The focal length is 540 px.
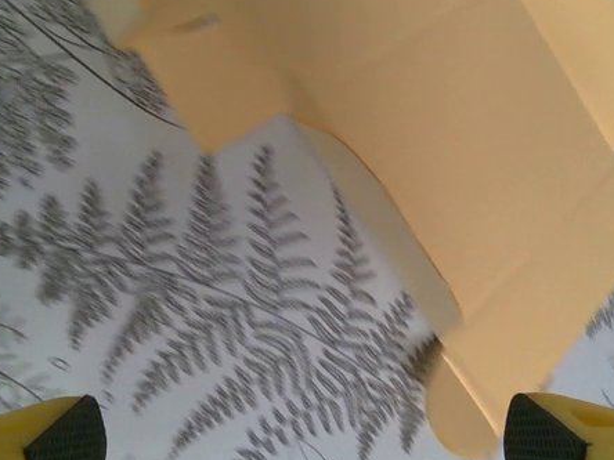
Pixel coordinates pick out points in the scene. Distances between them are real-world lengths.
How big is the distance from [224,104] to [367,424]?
4.73 inches

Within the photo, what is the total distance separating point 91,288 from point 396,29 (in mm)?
148

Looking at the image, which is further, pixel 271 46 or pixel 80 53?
pixel 271 46

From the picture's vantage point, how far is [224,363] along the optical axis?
16.8 cm

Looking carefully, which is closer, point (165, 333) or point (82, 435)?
point (82, 435)

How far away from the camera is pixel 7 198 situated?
0.144 metres

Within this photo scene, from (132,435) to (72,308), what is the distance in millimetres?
40

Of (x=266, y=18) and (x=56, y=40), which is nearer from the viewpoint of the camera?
(x=56, y=40)

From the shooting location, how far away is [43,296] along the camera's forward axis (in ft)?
0.480

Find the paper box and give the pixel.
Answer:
[400, 72]

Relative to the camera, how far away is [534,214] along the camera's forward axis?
0.759 feet

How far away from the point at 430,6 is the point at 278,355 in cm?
15.4

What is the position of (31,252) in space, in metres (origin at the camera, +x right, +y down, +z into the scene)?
(-0.076, 0.006, 0.146)

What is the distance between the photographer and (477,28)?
0.766ft

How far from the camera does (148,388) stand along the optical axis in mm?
157

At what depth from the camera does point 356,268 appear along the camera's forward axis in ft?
0.637

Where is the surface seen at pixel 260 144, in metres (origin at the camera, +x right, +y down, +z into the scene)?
(-0.016, -0.029, 0.182)

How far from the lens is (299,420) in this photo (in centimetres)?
17.8
